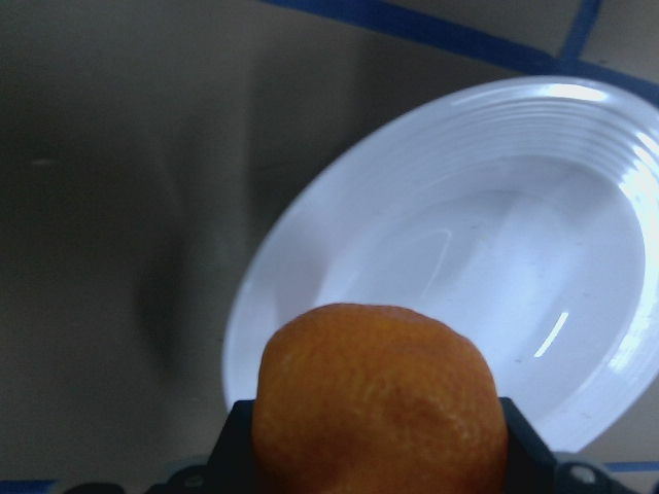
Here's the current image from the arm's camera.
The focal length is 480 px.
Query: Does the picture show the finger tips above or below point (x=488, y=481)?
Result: above
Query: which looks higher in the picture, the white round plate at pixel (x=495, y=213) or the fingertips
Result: the white round plate at pixel (x=495, y=213)
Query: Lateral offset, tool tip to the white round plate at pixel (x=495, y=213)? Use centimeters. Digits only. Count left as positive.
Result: -6.1
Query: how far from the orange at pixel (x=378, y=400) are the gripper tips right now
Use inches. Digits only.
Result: 2.1
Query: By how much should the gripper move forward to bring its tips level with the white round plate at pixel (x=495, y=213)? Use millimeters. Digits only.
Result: 59
